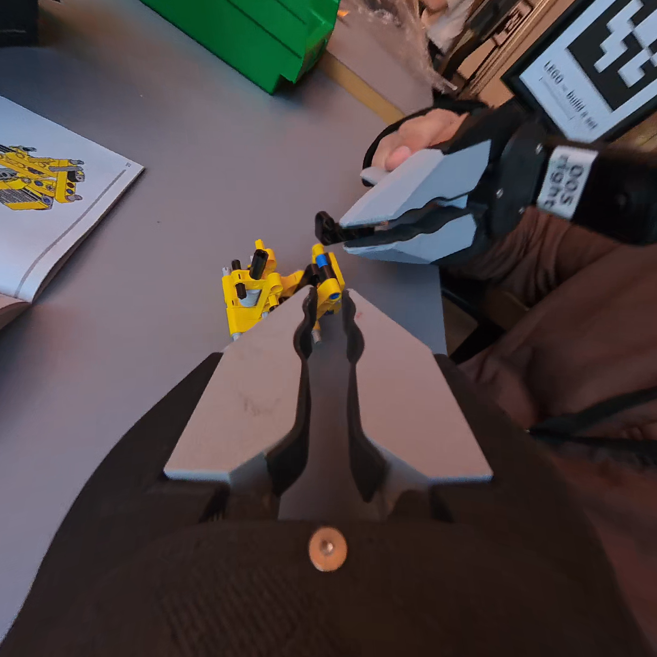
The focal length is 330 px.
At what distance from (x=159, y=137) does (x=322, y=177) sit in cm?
15.0

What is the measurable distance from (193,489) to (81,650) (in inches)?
0.92

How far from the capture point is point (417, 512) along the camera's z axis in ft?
0.191

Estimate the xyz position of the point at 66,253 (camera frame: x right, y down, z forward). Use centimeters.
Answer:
(-12.7, -3.7, 15.8)

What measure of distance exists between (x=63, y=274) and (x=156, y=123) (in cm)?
15.4

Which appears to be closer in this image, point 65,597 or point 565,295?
point 65,597

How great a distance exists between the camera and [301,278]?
17.0 centimetres

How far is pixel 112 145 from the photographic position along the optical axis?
0.687ft

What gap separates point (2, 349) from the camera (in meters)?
0.131

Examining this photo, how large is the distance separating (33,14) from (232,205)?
0.162m

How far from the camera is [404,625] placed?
4.3cm

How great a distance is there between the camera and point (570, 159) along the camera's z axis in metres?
0.200

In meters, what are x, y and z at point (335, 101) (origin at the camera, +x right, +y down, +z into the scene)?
(0.009, -0.325, 0.457)

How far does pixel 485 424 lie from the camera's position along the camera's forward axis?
0.244 ft

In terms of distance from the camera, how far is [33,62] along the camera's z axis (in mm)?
210

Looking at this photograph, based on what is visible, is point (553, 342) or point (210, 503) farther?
point (553, 342)

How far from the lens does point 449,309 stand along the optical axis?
0.581 metres

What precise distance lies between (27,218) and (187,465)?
0.166m

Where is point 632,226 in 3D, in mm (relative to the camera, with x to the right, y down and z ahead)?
(168, -57, 178)

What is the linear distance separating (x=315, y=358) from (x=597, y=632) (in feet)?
0.565
